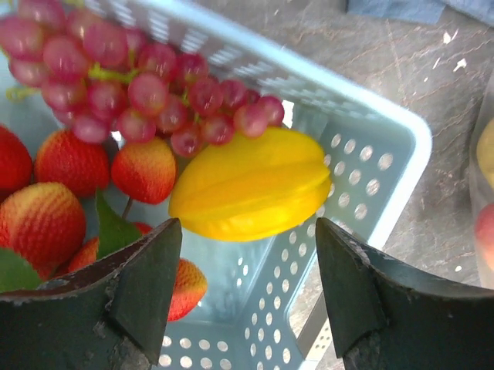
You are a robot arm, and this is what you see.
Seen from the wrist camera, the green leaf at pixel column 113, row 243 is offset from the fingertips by 6.2 centimetres to the left.
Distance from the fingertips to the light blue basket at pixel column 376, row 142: 8.5 centimetres.
